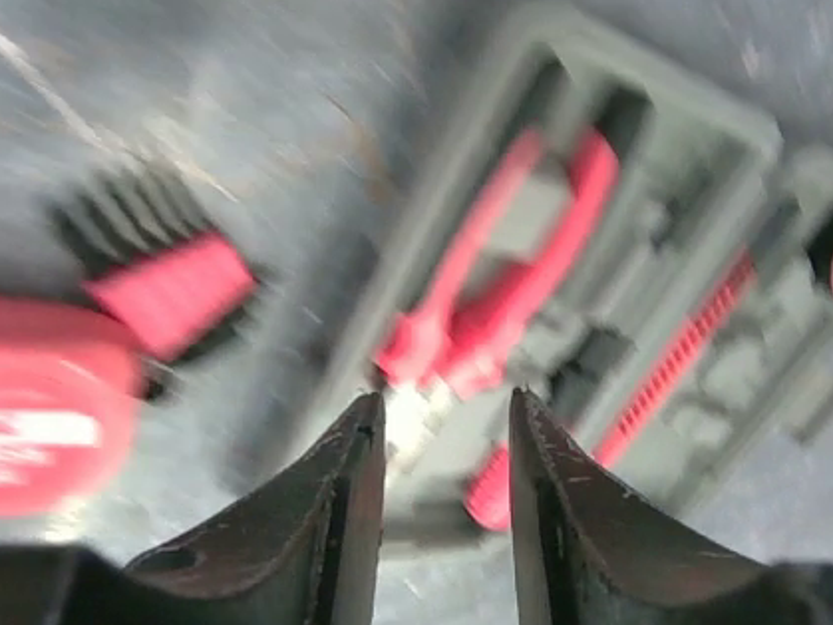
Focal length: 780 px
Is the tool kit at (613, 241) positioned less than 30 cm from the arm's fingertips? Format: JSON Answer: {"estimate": true}
